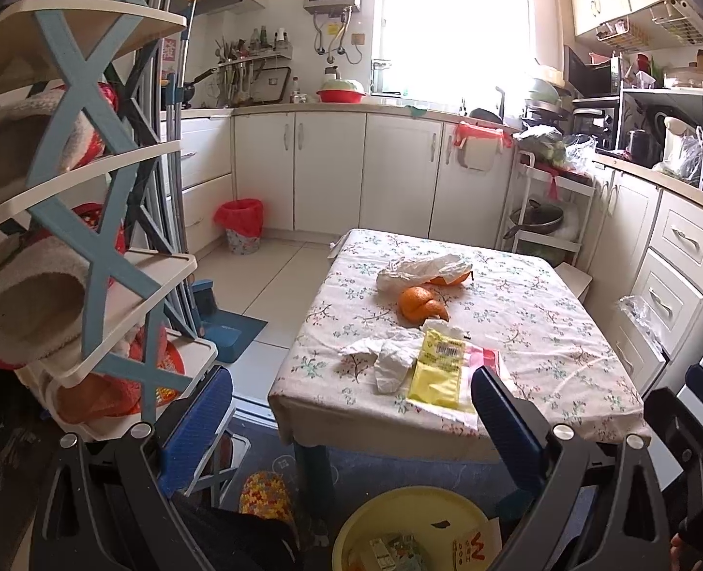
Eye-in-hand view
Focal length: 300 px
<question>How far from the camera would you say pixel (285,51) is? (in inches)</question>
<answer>Pixel (285,51) sits about 60.2 inches away.</answer>
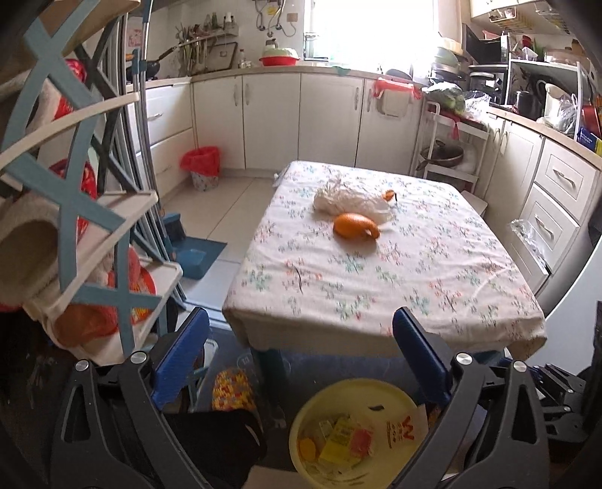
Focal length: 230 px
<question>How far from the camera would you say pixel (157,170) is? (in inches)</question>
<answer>Pixel (157,170) sits about 44.8 inches away.</answer>
